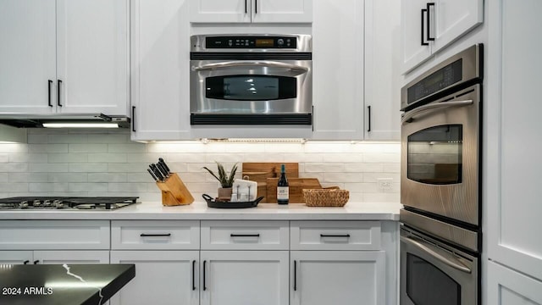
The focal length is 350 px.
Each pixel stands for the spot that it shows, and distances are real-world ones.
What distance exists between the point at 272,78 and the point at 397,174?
115 cm

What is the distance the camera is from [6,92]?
2182 mm

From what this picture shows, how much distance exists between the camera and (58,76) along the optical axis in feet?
7.21

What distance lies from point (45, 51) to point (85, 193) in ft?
3.27

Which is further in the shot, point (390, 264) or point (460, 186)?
point (390, 264)

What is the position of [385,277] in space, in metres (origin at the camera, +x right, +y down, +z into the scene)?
(0.64, 0.70, 1.95)

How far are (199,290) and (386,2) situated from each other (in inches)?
81.7

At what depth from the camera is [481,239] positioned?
1.14 metres

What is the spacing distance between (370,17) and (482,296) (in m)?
1.72

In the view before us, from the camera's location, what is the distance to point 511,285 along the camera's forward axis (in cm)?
99

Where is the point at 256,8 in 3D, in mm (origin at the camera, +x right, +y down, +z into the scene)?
(-93, -902, 2184)

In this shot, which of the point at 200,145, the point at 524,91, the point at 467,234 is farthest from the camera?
the point at 200,145

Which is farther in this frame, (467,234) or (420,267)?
(420,267)

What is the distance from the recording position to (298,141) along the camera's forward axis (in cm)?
249

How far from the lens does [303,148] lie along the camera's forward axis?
8.36 ft

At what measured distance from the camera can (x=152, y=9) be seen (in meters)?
2.22

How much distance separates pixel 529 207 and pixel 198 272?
1.56 metres

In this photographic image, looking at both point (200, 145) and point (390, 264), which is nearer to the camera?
point (390, 264)

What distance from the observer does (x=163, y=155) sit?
2545 millimetres

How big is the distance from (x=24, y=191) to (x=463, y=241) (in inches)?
110

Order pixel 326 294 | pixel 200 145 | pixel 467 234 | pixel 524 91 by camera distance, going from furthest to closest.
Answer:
pixel 200 145
pixel 326 294
pixel 467 234
pixel 524 91

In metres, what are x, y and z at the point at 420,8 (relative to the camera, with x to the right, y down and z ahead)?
(0.72, -0.69, 1.68)

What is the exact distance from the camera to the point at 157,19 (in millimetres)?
2229
